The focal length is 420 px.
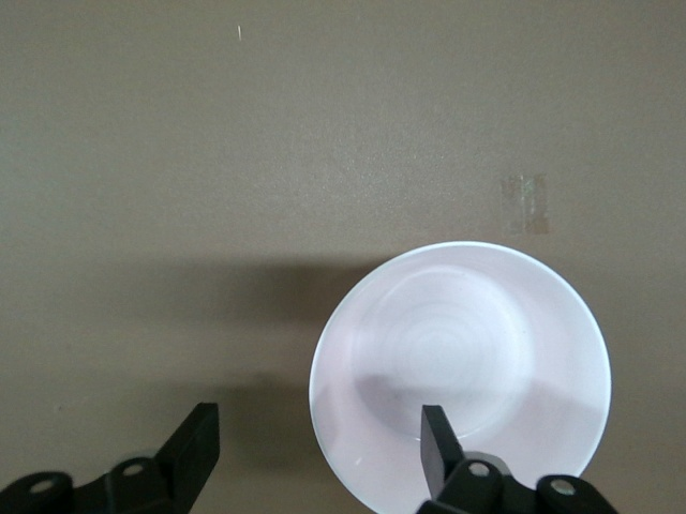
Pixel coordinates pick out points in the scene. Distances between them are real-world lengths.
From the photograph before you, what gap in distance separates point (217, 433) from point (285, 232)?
0.09 m

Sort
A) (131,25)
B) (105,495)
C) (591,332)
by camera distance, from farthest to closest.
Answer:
(131,25), (591,332), (105,495)

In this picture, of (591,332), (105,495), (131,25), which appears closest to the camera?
(105,495)

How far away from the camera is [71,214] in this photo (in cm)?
19.6

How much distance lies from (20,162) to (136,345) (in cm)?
10.2

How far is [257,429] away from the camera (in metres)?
0.21

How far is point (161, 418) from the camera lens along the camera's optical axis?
8.10 inches

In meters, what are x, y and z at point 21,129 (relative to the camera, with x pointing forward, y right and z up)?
(0.193, -0.152, 0.062)

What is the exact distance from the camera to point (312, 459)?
0.21 meters

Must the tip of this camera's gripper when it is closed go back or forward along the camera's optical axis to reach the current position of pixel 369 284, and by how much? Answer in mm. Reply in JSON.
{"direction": "forward", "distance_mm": 23}

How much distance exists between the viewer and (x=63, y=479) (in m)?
0.10

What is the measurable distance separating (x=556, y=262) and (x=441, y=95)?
97mm

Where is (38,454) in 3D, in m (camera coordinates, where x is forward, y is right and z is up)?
(0.207, -0.155, -0.097)

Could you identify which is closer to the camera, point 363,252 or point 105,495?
point 105,495

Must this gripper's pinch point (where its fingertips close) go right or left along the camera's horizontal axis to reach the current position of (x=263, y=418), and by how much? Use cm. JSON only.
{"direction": "left", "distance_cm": 3.1}

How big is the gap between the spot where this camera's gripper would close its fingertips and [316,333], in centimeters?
4.7

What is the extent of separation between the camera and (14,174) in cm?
19.4

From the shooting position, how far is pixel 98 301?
0.20 meters

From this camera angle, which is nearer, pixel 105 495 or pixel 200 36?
pixel 105 495

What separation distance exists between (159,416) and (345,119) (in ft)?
0.56

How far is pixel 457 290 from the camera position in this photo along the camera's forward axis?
0.651 ft

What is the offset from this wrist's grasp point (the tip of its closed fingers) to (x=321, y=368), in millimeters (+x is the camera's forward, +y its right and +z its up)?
(18, -1, 15)

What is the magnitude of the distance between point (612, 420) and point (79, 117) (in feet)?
0.98

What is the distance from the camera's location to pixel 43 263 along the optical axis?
199mm

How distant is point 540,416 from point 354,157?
0.15 metres

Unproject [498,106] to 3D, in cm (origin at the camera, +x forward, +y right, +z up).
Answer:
(19.3, 7.1, 7.2)

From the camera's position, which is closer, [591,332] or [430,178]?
[591,332]
